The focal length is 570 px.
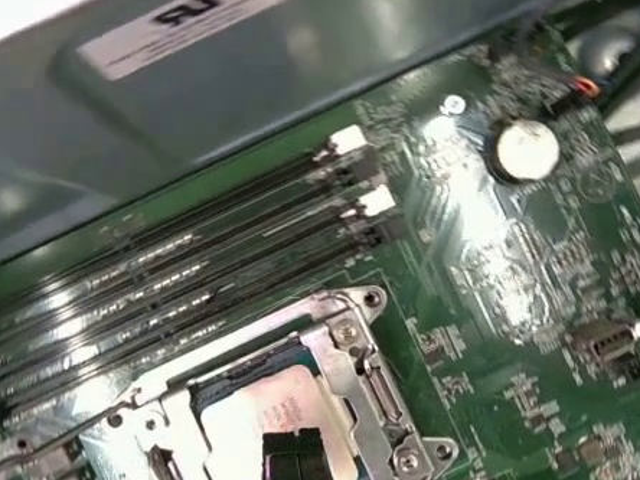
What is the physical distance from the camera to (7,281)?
0.179m

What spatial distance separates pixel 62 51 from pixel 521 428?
0.604ft

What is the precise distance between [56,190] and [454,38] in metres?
0.131

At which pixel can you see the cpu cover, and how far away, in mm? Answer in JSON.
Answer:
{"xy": [374, 382], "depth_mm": 186}

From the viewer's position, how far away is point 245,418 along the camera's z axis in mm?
180

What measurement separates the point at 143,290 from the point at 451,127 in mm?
116

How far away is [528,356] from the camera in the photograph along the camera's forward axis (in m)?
0.198

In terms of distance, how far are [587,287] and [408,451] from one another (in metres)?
0.081

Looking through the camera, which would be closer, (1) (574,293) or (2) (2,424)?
(2) (2,424)

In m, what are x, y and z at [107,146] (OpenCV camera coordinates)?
(-0.045, -0.020, 0.118)

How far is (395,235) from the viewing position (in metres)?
0.175

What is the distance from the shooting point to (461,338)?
196mm

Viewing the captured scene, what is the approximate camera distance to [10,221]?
147 mm

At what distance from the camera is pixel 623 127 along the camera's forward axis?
0.218 metres

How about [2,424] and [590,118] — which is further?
[590,118]

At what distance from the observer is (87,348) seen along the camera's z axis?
0.182 m

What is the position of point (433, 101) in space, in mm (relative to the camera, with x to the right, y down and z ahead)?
(37, -46, 195)
